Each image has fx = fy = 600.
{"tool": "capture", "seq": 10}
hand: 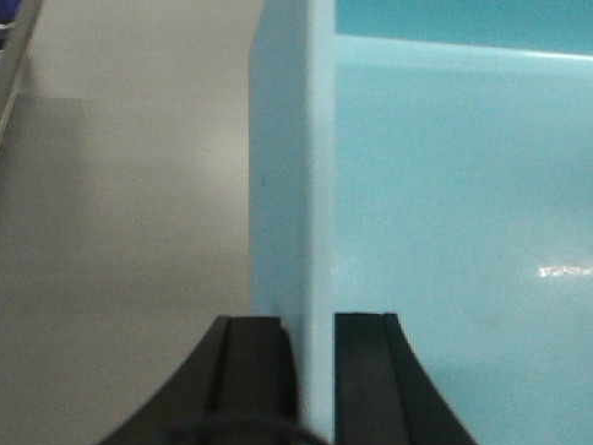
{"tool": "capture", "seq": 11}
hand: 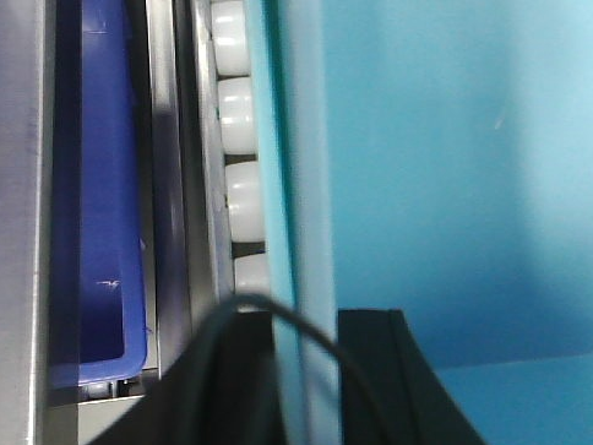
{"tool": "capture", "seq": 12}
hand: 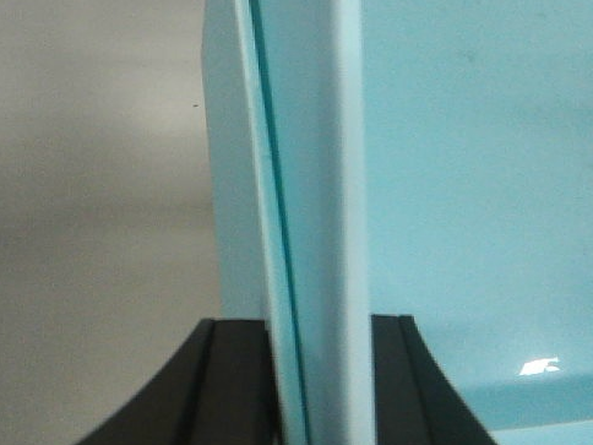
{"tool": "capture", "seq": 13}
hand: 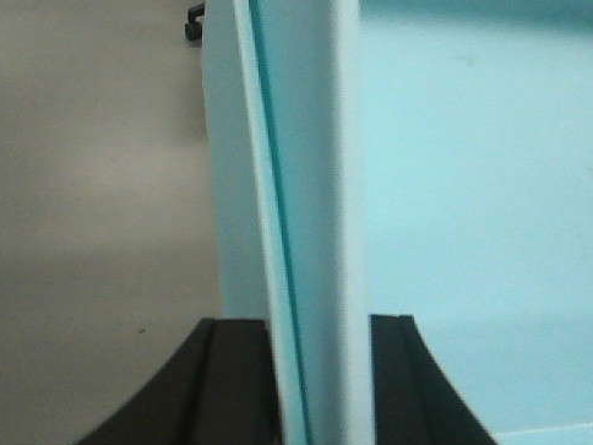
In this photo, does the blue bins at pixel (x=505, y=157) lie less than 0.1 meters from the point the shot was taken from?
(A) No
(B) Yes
(A)
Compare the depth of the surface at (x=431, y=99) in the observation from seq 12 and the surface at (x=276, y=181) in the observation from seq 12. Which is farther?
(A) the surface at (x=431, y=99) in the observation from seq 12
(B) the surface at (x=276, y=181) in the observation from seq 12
(A)
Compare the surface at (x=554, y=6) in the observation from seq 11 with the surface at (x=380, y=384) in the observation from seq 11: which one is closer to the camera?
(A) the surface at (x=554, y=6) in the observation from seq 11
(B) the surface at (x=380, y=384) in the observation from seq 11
(B)
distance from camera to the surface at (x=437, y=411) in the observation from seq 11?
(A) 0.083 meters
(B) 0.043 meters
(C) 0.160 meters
(A)
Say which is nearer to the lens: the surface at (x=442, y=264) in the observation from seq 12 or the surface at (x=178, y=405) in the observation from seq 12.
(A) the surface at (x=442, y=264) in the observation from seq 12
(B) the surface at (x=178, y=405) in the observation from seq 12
(B)
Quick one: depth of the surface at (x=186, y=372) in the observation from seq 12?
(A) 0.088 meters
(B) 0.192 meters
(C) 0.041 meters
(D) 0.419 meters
(A)
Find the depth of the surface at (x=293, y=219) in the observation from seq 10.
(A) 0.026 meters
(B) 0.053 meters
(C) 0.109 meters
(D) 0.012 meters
(C)
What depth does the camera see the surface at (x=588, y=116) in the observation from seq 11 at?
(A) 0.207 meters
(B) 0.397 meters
(A)
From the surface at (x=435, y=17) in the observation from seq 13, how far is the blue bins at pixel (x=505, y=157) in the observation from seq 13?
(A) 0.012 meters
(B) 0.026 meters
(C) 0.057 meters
(C)
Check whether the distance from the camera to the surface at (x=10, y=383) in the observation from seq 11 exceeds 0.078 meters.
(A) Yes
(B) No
(A)
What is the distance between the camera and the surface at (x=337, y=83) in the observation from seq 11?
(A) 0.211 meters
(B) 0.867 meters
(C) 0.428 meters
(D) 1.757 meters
(A)
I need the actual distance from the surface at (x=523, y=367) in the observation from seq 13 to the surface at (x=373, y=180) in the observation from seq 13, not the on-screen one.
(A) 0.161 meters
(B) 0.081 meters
(B)
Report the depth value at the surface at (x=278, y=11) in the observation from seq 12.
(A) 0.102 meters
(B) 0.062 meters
(A)
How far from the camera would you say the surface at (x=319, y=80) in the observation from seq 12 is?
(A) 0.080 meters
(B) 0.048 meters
(A)
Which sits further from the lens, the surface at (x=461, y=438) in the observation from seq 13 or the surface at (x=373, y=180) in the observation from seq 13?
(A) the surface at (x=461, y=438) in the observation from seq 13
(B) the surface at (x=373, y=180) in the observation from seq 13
(B)
